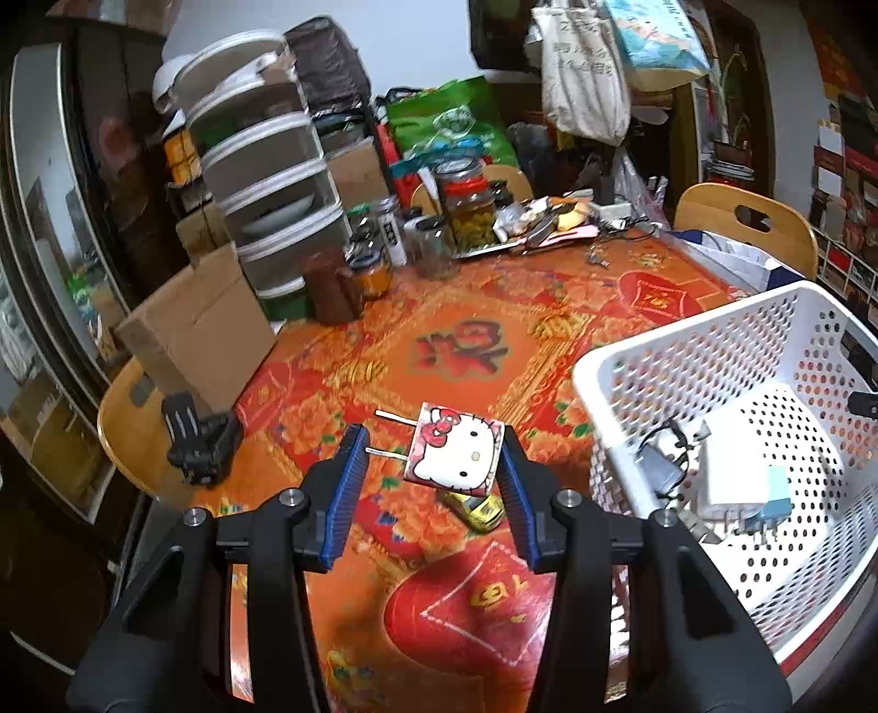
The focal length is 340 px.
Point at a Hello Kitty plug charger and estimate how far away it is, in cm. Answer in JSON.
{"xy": [454, 455], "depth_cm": 10.1}
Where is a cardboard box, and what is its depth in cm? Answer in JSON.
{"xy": [198, 328], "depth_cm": 40.3}
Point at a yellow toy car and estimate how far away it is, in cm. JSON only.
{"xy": [476, 507], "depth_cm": 23.5}
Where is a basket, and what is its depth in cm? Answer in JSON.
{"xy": [614, 357], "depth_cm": 18.6}
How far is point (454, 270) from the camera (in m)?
0.61
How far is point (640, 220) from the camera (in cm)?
61.4
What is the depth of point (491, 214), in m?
0.62
